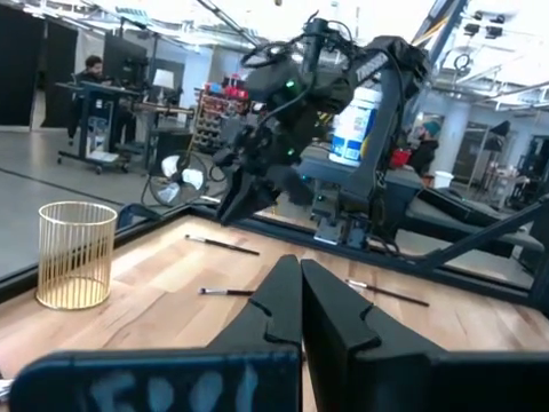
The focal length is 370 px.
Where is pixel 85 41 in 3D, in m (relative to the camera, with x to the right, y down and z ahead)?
(-1.943, -1.684, 3.756)

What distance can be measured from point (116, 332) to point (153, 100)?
3.800 meters

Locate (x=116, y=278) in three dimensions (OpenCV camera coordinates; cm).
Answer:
(-16.9, 7.7, 39.0)

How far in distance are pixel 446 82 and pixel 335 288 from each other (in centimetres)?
368.7

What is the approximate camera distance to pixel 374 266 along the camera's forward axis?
0.537m

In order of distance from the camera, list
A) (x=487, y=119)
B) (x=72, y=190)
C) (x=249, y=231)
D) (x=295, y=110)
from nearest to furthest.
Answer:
(x=295, y=110), (x=249, y=231), (x=72, y=190), (x=487, y=119)

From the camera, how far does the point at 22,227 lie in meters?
2.001

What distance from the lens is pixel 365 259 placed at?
1.800 ft

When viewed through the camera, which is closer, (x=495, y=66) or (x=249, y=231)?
(x=249, y=231)

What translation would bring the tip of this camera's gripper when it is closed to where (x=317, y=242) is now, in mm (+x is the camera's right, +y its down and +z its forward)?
(57, 35, 460)

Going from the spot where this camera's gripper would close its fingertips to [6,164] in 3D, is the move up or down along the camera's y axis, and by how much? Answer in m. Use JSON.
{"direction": "up", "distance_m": 0.339}

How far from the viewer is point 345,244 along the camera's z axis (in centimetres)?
58.0

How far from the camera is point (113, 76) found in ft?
11.686

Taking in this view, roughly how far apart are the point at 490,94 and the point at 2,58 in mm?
4377

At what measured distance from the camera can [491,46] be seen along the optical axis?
3.235 m

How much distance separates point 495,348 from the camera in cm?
40.2

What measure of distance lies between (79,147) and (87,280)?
347.6 centimetres

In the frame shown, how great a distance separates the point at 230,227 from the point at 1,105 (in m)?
3.906

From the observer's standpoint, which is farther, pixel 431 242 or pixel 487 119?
pixel 487 119

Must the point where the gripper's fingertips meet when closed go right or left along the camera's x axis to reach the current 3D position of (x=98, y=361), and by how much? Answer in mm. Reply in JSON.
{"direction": "left", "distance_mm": 26}

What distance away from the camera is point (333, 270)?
1.623ft

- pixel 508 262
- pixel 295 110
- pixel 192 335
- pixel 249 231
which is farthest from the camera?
pixel 508 262

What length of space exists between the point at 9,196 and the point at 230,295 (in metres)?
2.512

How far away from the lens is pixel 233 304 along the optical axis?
1.267ft

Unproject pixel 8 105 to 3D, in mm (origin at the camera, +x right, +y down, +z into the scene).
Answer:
(-2530, -952, 3462)

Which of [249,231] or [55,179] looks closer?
[249,231]

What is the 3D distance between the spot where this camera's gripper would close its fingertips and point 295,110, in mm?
358
